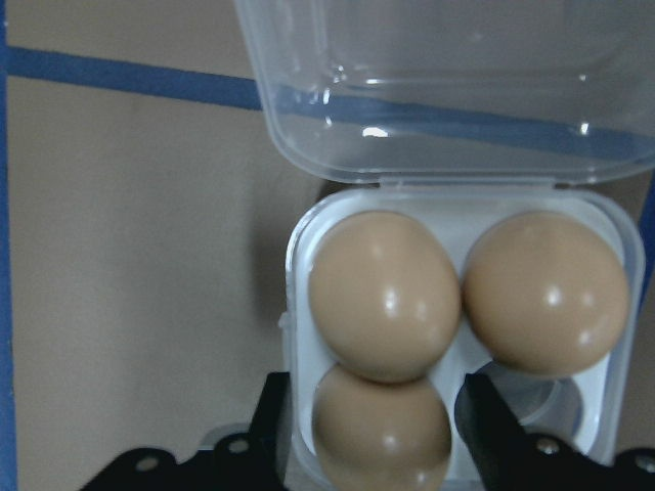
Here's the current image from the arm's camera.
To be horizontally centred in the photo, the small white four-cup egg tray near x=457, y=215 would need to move left.
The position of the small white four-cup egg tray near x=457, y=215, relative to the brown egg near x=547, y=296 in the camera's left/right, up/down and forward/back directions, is 1.6 cm to the left, 2.2 cm up and 2.4 cm forward.
